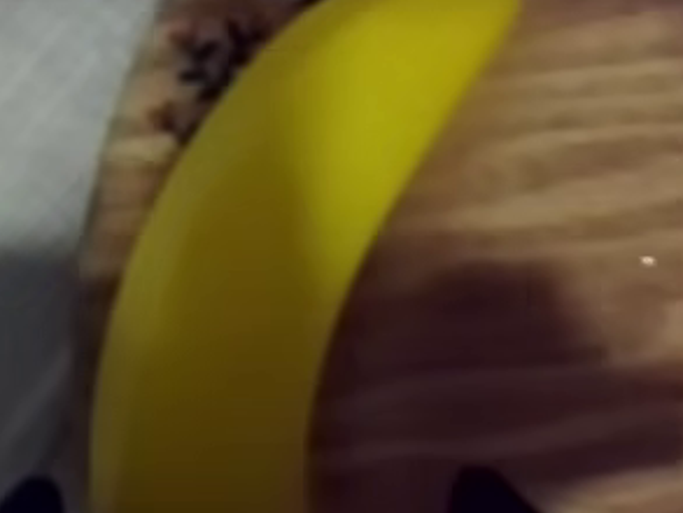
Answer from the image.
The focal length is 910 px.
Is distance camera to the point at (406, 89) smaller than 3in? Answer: No
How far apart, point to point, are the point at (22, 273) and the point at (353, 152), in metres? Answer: About 0.073m
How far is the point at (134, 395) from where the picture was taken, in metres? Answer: About 0.115m
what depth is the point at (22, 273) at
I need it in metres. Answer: About 0.156m
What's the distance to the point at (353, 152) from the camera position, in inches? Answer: About 4.6in
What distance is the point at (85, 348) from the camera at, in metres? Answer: About 0.155m
